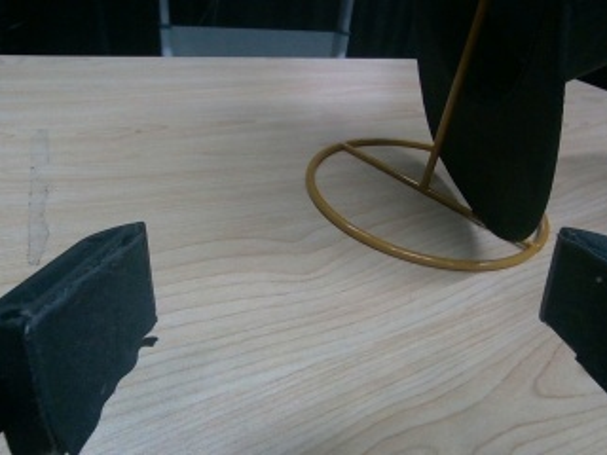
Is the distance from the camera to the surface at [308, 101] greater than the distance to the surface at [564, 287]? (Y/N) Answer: Y.
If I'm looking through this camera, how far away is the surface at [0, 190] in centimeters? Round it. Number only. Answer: 23
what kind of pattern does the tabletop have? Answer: It has a light wood grain pattern with wavy lines.
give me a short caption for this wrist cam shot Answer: Dark item on gold wire stand
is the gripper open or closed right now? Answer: It's open, with a wide gap between the two dark fingers.
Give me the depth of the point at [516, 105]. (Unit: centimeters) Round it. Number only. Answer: 17
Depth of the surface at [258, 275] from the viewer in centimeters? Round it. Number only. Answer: 20
